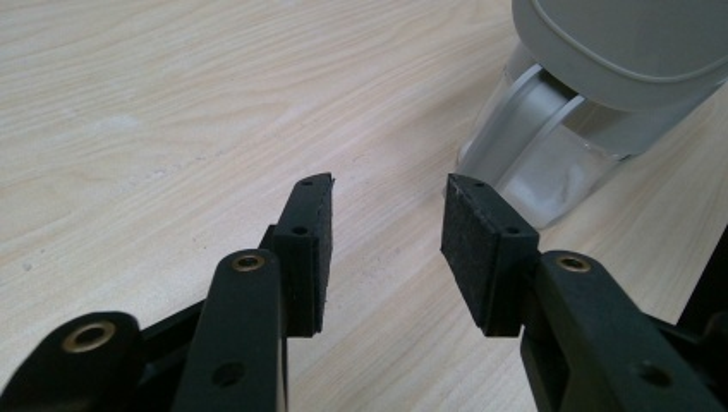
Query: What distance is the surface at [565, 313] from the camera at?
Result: 6.3 centimeters or so.
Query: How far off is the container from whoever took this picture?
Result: Maybe 17.0 centimeters.
